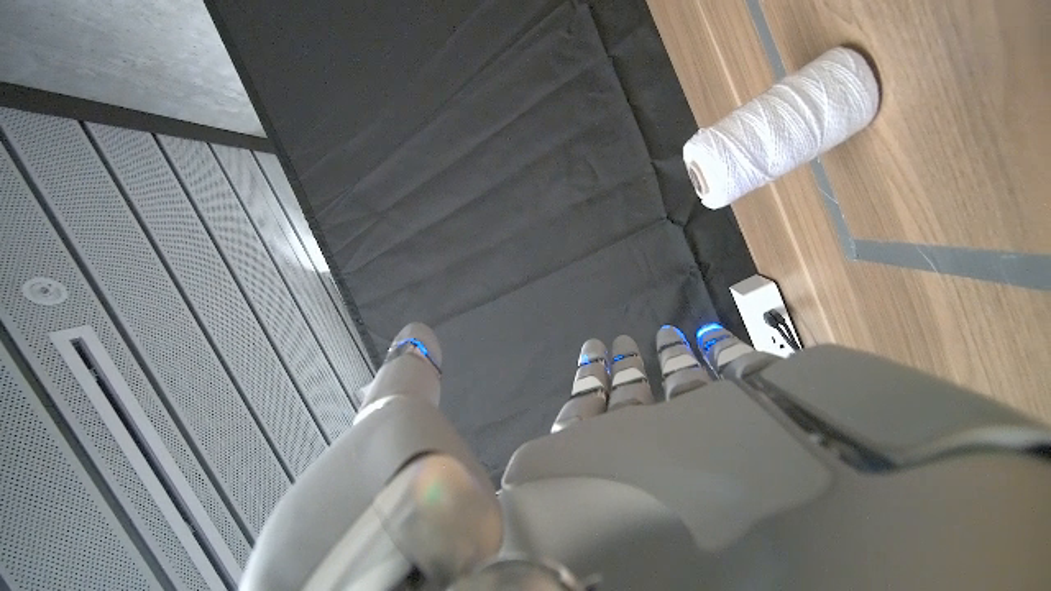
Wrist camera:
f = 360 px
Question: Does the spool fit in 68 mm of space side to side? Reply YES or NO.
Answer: YES

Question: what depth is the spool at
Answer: approx. 222 mm

